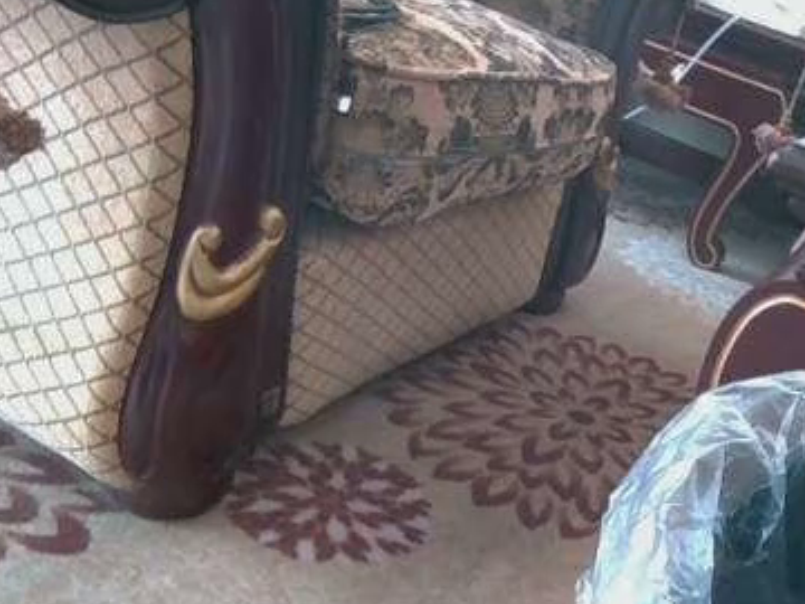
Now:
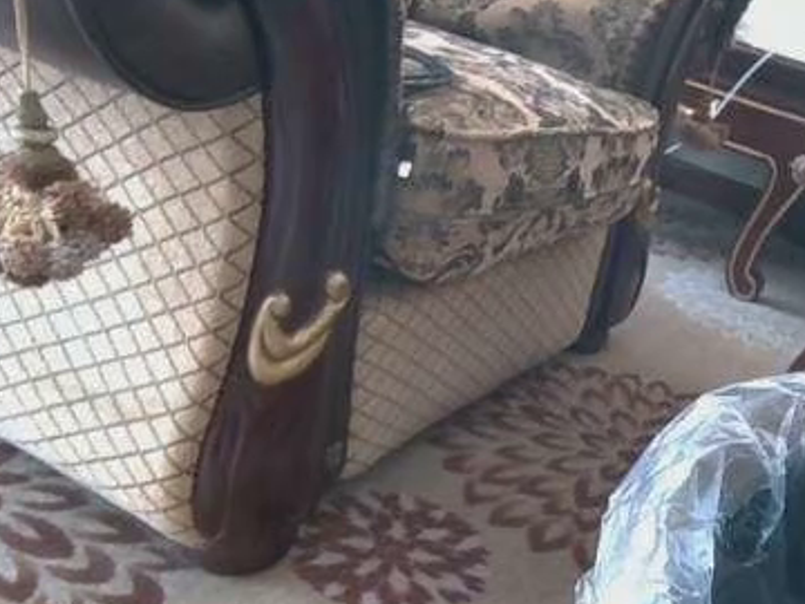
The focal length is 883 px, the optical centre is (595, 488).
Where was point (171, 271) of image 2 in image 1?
[95, 198]
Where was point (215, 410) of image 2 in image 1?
[142, 345]
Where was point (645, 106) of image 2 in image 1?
[601, 59]
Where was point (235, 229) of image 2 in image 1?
[163, 155]
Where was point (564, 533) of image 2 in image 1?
[509, 489]
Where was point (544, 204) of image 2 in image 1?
[492, 151]
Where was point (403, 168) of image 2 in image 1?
[343, 103]
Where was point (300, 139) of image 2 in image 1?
[231, 63]
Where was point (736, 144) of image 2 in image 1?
[698, 109]
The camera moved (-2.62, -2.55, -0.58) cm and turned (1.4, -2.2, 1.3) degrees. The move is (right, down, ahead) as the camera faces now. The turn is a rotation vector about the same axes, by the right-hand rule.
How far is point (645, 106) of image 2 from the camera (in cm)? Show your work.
Match in image 1: (601, 59)
Lens distortion: small
Without the rotation = (601, 59) rotated by (-1.4, 2.2, -1.3) degrees = (625, 85)
Parallax in y = 85 - 106 = -21 px
Pixels from centre = 85 - 488 = -403 px
Depth = (focal length * move down - pixels from centre * move ahead) / parallax = (883 * (-2.55) - (-403) * (-0.58)) / (-21) = (-2251.65 - 233.74) / (-21) = -2485.39 / (-21) = 118.4 cm
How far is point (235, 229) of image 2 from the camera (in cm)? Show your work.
Match in image 1: (163, 155)
Lens distortion: small
Without the rotation = (163, 155) rotated by (-1.4, 2.2, -1.3) degrees = (201, 194)
Parallax in y = 194 - 229 = -35 px
Pixels from centre = 194 - 488 = -294 px
Depth = (focal length * move down - pixels from centre * move ahead) / parallax = (883 * (-2.55) - (-294) * (-0.58)) / (-35) = (-2251.65 - 170.52) / (-35) = -2422.17 / (-35) = 69.2 cm
